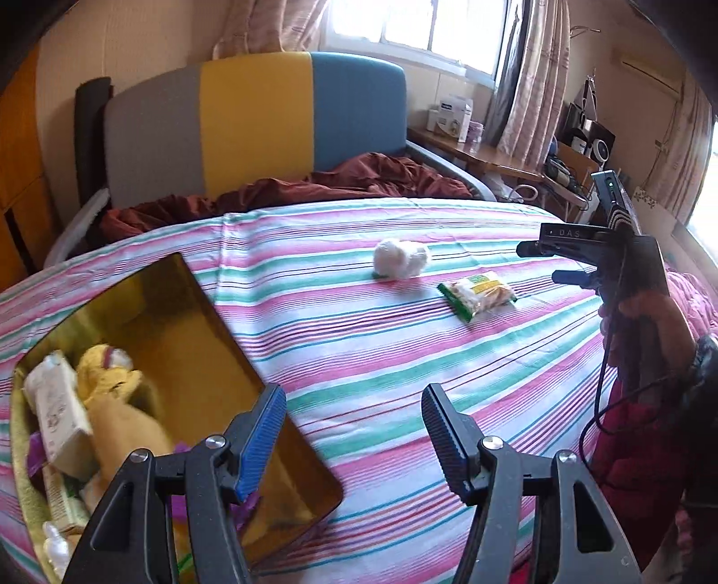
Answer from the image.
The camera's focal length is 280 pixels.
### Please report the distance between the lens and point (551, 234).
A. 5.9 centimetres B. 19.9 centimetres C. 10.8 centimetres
B

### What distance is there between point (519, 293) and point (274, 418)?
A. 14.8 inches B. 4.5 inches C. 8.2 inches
A

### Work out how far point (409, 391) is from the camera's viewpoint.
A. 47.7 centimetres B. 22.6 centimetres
B

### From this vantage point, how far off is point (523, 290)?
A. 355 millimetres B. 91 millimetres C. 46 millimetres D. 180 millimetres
A

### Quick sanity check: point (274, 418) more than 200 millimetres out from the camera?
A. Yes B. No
B

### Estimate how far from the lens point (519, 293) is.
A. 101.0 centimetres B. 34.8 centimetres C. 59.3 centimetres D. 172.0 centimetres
B

